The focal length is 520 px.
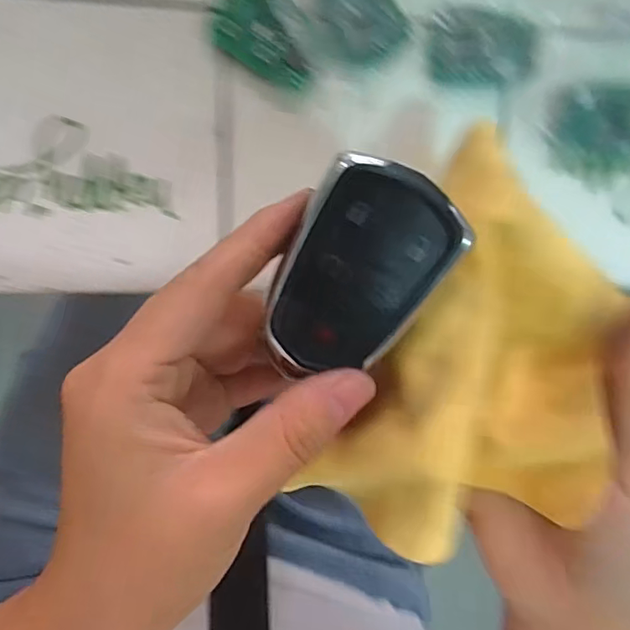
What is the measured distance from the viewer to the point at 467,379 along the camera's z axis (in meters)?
0.158

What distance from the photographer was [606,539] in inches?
6.09

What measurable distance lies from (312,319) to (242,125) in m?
0.093

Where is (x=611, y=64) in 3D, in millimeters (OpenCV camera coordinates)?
(120, -102, 220)

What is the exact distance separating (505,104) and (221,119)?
0.373 feet

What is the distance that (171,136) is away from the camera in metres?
0.191

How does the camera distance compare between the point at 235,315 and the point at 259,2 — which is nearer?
the point at 235,315

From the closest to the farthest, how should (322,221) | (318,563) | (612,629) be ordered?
(322,221)
(612,629)
(318,563)

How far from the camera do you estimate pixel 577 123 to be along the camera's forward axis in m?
0.220

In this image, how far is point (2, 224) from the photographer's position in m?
0.178

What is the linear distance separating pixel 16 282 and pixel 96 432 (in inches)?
3.38

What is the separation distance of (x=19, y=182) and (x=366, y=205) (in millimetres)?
127

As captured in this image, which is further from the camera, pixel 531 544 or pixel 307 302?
pixel 531 544

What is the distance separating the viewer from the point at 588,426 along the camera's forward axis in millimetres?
156

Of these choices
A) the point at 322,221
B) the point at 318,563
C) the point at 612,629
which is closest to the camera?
the point at 322,221

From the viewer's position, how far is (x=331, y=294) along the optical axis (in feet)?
0.467

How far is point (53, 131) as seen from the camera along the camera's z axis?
180 mm

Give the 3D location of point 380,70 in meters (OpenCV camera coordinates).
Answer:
(0.025, -0.093, 0.201)

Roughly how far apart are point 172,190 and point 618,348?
0.500ft

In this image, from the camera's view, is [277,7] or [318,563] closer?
[277,7]

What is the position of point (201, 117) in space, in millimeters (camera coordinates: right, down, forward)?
(-42, -73, 192)

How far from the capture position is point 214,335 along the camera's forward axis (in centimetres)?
14.9

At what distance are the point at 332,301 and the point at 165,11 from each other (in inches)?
5.19
